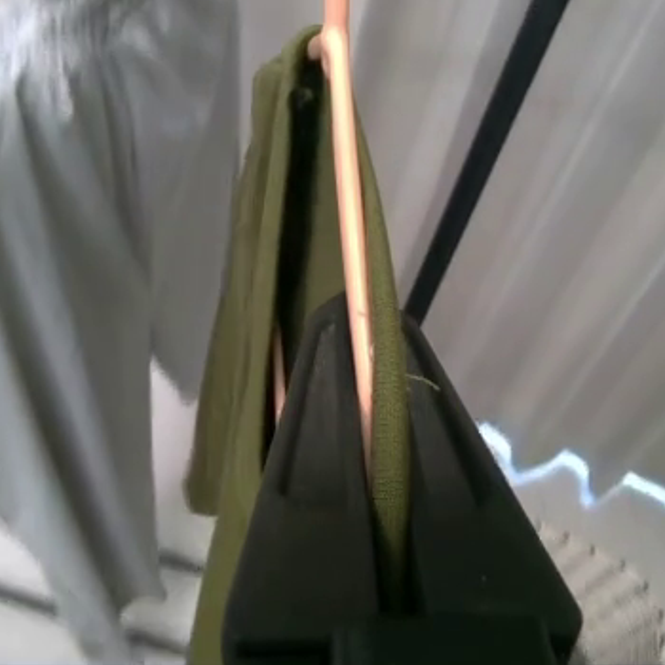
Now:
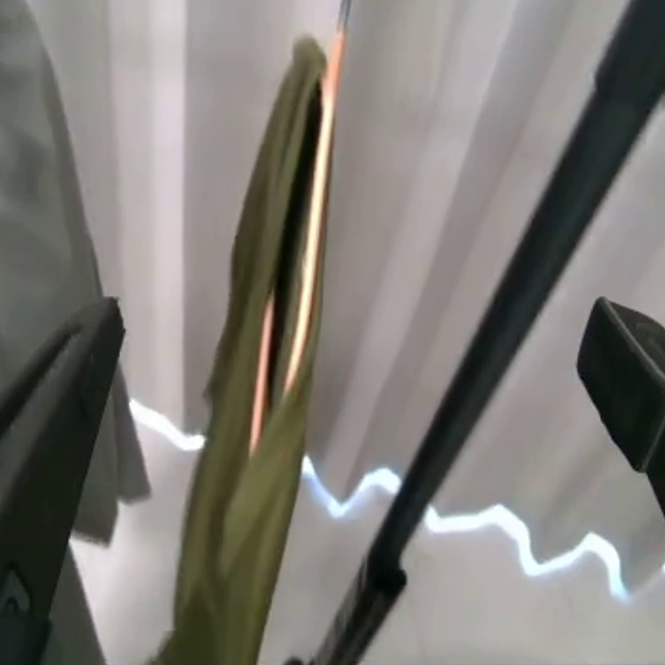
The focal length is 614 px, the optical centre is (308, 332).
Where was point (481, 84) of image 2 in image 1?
[483, 34]
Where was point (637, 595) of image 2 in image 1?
[602, 504]
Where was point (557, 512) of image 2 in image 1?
[534, 428]
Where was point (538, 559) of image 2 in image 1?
[517, 470]
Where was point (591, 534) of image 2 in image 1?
[564, 449]
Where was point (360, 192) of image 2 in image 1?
[378, 126]
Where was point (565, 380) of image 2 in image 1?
[545, 302]
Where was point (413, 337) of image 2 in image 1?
[416, 260]
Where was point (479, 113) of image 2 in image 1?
[481, 59]
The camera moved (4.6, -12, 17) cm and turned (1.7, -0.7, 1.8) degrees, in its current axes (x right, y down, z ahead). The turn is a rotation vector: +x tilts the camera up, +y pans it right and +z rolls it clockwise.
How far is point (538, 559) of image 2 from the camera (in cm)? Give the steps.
Same point in image 1: (517, 470)
Lens distortion: small
Corrected for the turn = (517, 470) rotated by (-1.7, 0.7, -1.8) degrees = (531, 483)
Parallax in y = 483 - 559 = -76 px
Pixels from centre = 483 - 332 = 151 px
Depth = (focal length · move down - pixels from centre · move ahead) / parallax = (614 · (-12) - 151 · 17) / (-76) = (-7368 - 2567) / (-76) = -9935 / (-76) = 130.7 cm
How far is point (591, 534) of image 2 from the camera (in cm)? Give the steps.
Same point in image 1: (564, 449)
Lens distortion: small
Corrected for the turn = (564, 449) rotated by (-1.7, 0.7, -1.8) degrees = (578, 460)
Parallax in y = 460 - 534 = -74 px
Pixels from centre = 460 - 332 = 128 px
Depth = (focal length · move down - pixels from centre · move ahead) / parallax = (614 · (-12) - 128 · 17) / (-74) = (-7368 - 2176) / (-74) = -9544 / (-74) = 129.0 cm
